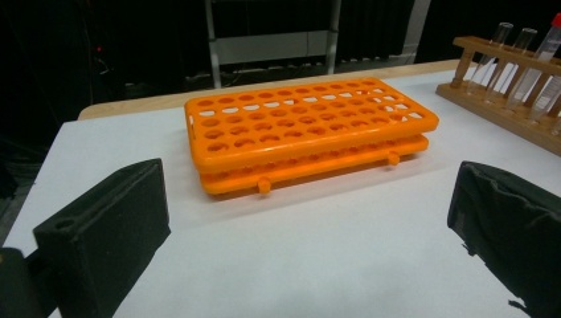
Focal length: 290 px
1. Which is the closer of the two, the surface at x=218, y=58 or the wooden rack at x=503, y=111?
The wooden rack at x=503, y=111
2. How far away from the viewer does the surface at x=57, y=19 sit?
42.5 inches
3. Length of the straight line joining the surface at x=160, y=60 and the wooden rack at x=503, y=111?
64.5 inches
